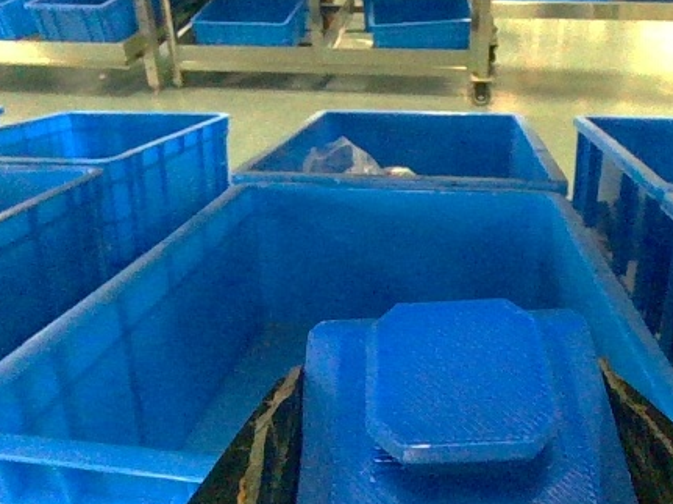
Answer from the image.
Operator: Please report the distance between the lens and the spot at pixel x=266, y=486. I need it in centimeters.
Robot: 6.7 centimeters
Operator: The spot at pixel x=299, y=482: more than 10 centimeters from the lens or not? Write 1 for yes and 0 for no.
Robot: 0
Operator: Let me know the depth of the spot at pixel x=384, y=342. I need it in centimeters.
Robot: 8.0 centimeters
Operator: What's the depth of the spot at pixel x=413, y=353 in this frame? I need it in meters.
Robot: 0.077 meters
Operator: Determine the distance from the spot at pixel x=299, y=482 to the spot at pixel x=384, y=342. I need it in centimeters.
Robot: 2.0 centimeters
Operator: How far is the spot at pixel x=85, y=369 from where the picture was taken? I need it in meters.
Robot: 0.367 meters
